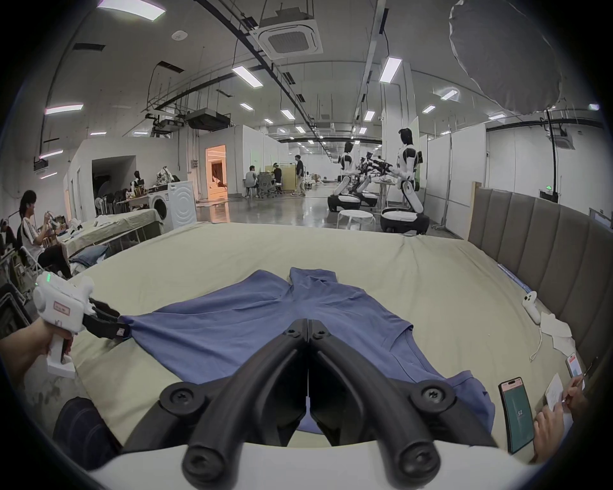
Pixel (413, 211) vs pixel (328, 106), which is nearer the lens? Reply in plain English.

Of pixel (413, 211) and pixel (328, 106), the camera is closer to pixel (413, 211).

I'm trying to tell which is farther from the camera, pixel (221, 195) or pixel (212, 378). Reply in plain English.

In terms of distance to the camera, between pixel (221, 195) and pixel (212, 378) the larger belongs to pixel (221, 195).

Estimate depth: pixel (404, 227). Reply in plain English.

Seen from the camera, pixel (404, 227) lies at a depth of 2.25 m.

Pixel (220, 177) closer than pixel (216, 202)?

No

